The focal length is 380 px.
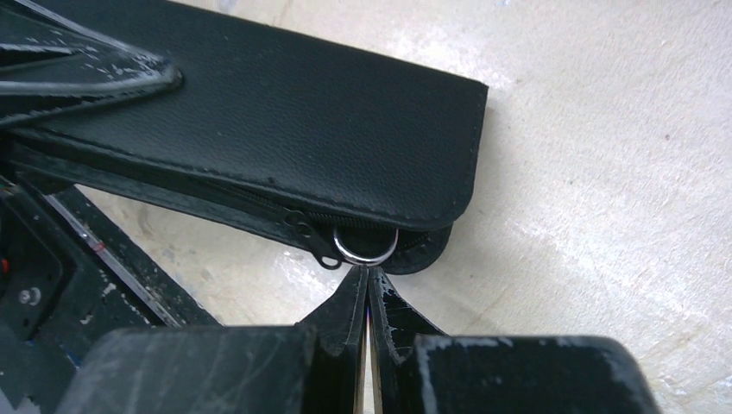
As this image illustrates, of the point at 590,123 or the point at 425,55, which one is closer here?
the point at 590,123

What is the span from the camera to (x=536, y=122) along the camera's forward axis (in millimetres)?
179

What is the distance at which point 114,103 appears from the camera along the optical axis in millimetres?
149

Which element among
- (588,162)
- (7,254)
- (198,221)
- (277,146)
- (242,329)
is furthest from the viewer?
(7,254)

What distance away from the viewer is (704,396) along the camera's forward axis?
0.145m

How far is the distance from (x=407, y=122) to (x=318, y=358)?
0.131 metres

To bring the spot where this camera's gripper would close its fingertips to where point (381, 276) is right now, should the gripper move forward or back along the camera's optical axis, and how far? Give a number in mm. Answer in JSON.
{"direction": "back", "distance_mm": 20}

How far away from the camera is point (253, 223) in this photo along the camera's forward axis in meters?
0.152

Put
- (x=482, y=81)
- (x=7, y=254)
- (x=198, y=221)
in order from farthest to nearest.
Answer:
(x=7, y=254) > (x=198, y=221) > (x=482, y=81)

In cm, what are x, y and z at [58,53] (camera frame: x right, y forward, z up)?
(-12.4, 14.6, 6.3)

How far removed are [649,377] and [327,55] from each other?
0.194 meters

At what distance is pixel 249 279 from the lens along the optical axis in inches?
8.98

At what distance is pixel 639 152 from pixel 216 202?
181 millimetres

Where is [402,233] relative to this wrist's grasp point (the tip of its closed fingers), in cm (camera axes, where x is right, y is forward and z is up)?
(1.4, 1.0, 1.7)

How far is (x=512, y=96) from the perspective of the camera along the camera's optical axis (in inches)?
7.25

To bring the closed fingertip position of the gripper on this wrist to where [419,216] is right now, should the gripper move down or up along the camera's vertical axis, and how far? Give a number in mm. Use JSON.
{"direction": "up", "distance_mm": 24}

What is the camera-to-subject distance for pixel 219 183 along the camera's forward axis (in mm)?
141

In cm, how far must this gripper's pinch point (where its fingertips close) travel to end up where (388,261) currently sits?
1.5

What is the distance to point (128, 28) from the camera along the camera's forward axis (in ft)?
0.547

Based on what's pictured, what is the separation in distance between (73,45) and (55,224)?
0.209 m

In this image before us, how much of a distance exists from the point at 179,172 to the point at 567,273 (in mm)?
167

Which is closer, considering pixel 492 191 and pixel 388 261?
pixel 388 261

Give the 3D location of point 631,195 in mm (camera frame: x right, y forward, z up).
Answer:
(112, 161, 7)

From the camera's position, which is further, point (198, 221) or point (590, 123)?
point (198, 221)

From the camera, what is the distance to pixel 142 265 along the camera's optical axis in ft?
0.860

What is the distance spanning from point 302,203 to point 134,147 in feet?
0.225

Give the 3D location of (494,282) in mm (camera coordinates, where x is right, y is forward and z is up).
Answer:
(57, 177, -33)
